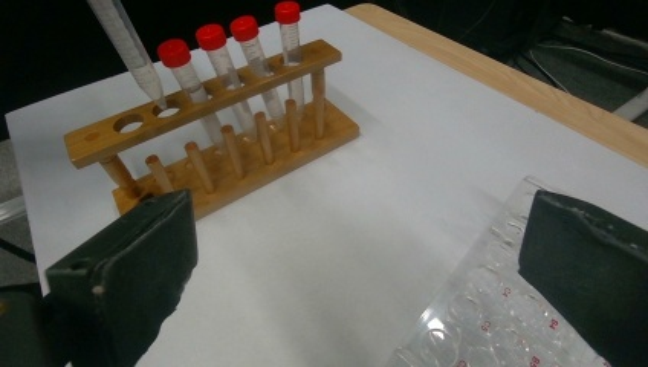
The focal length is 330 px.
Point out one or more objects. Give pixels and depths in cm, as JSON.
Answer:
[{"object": "wooden rack", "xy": [207, 107], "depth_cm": 26.8}]

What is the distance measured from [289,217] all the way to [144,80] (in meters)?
0.157

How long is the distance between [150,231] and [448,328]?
157 mm

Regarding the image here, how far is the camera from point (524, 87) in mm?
448

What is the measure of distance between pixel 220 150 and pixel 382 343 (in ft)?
0.733

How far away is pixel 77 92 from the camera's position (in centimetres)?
43.7

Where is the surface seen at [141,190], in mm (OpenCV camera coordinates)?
(-165, 7, 300)

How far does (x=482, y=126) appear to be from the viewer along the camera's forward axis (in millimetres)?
370

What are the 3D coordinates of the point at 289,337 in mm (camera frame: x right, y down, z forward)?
(-24, 108, 232)

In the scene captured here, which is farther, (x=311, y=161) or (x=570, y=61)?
(x=570, y=61)

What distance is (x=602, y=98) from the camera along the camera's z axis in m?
1.402

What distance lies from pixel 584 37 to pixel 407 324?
212.7 cm

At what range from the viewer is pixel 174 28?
2.375ft

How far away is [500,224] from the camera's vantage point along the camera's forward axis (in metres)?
0.207

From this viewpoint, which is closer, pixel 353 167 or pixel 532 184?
pixel 532 184

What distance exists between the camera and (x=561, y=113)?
1.350 ft

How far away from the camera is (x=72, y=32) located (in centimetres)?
62.1

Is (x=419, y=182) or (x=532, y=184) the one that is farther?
(x=419, y=182)
